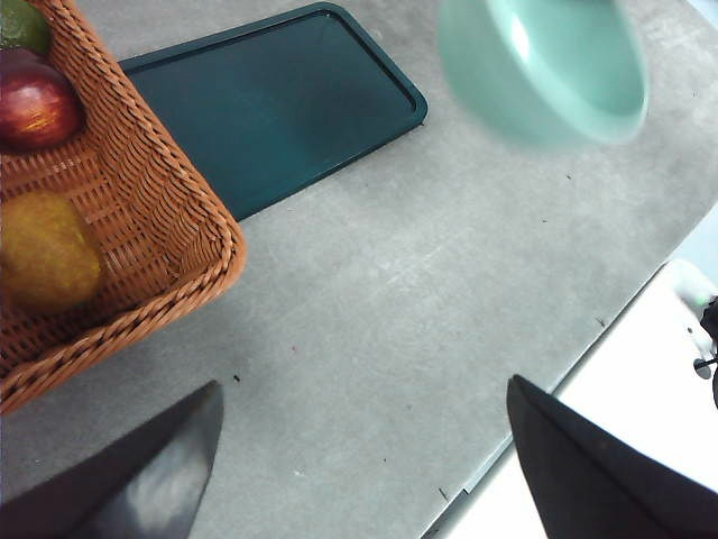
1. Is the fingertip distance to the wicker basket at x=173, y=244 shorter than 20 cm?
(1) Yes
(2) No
2
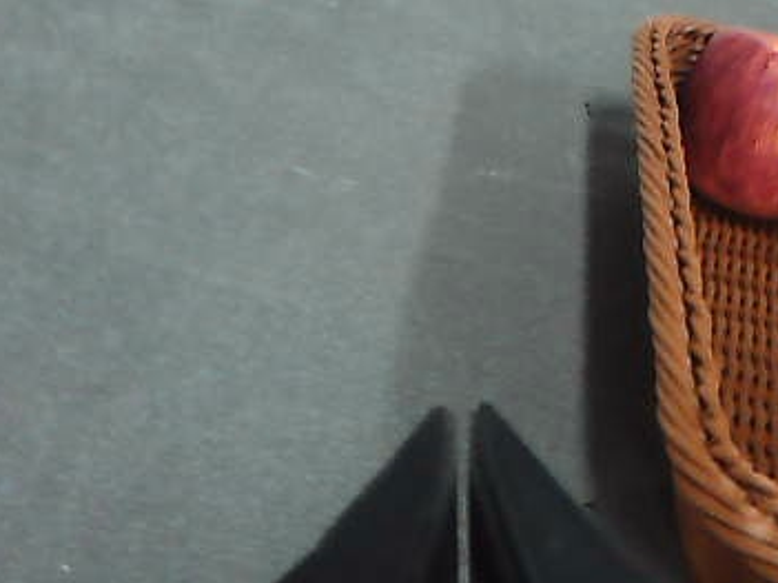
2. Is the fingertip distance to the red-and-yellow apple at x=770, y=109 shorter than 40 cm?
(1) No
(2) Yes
2
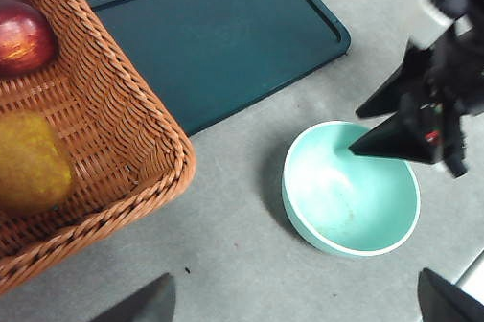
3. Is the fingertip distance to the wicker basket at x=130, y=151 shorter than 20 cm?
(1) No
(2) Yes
1
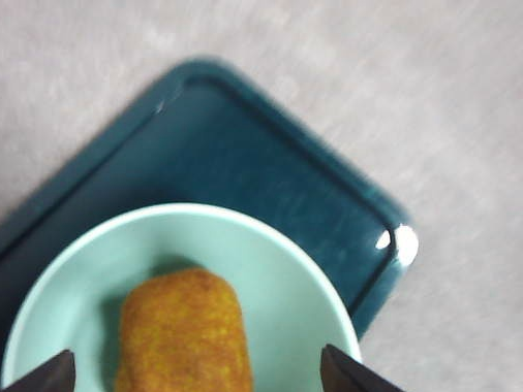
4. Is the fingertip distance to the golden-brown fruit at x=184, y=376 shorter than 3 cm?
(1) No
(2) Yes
1
